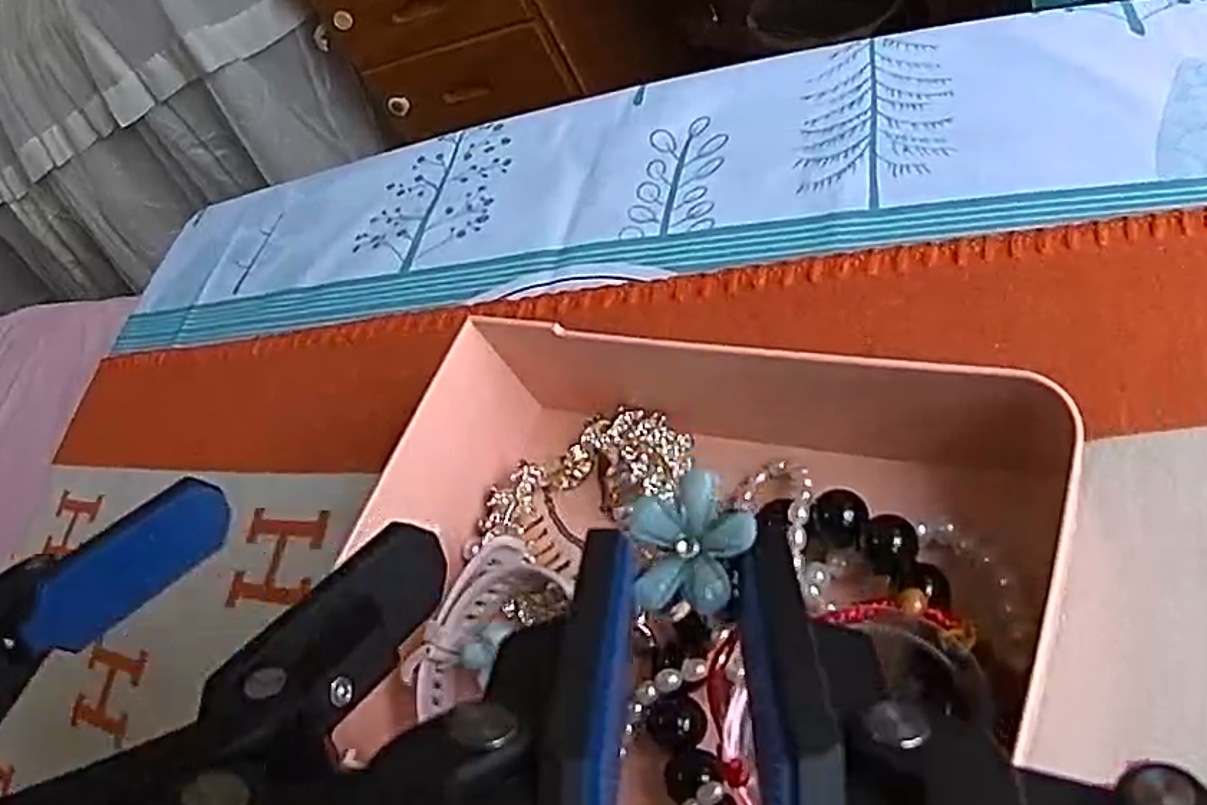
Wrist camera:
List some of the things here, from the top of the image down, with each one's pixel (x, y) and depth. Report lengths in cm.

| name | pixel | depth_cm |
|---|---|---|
| gold chain bracelet | [635, 454] | 24.9 |
| blue flower hair tie | [693, 537] | 12.4 |

